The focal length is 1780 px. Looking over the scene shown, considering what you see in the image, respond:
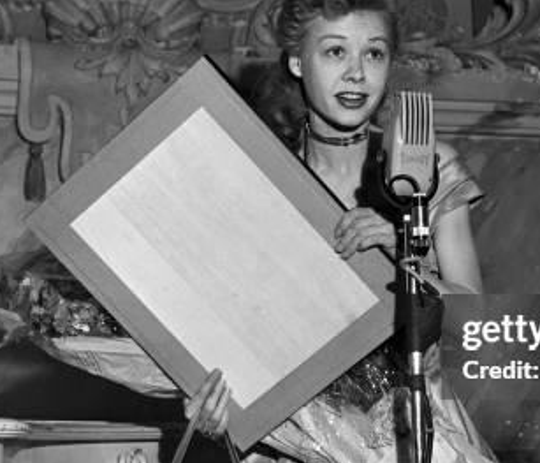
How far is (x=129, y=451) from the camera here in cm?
336

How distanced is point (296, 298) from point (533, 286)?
2.26 meters

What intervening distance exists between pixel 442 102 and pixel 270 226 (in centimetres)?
215

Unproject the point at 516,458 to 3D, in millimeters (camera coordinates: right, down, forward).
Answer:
(686, 632, 4959)

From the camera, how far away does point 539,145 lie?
5.09 m

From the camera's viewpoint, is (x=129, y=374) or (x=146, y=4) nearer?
(x=129, y=374)

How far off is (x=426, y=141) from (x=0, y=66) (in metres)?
2.20

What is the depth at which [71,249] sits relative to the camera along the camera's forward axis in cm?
289

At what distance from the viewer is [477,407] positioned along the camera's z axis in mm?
4976

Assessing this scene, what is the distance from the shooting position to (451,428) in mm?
3109

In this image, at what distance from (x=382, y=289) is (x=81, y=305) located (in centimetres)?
59

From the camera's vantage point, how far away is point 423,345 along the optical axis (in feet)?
8.63

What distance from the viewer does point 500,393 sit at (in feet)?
16.4

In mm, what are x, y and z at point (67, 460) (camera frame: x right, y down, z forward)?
(-365, 413, 3249)

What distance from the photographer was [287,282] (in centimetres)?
290

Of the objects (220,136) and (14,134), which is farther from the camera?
(14,134)

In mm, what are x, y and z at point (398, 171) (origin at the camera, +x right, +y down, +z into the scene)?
(188, -87, 2603)

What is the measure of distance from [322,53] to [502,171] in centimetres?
189

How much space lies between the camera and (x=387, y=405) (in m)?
3.10

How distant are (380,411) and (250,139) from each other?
55 cm

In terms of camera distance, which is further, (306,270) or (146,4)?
(146,4)
